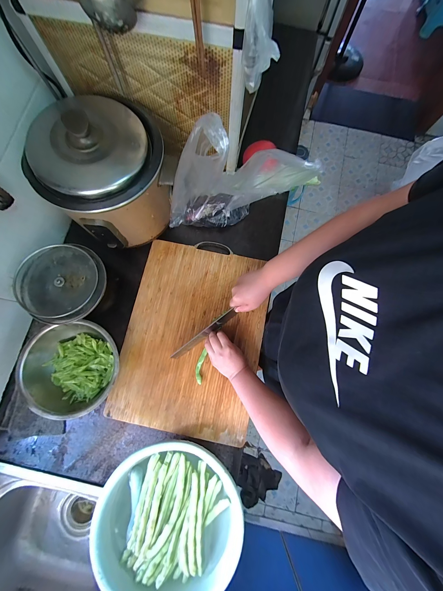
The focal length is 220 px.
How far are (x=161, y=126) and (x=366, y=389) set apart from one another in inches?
24.40

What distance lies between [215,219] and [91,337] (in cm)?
43.1

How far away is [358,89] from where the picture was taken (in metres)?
1.698

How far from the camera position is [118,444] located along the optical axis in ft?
1.674

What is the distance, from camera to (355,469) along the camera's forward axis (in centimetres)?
19.6

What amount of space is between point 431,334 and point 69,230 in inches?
29.80

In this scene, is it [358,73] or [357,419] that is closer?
[357,419]

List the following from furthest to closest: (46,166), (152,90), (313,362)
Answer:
1. (152,90)
2. (46,166)
3. (313,362)

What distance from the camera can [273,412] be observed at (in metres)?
0.374

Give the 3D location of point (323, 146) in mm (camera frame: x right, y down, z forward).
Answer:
(742, -1078, 1594)

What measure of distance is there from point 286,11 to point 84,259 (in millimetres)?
1240

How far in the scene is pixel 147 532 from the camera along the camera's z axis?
428 mm

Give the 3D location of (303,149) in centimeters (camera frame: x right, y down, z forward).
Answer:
(40.8, -72.8, 109.4)

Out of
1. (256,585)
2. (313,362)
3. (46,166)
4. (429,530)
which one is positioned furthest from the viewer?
(256,585)

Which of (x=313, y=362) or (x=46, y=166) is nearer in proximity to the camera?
(x=313, y=362)

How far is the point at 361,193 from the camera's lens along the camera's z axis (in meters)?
1.505

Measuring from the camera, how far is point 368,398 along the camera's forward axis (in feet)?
0.644

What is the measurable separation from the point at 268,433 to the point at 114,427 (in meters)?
0.378

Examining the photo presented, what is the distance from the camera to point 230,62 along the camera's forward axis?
36.4cm

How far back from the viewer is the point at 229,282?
56.7 centimetres

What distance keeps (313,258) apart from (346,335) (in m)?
0.189

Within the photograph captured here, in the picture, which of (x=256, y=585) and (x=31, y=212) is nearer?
(x=31, y=212)

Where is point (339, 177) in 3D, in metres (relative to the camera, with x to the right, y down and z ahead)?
(0.832, -0.829, 1.543)
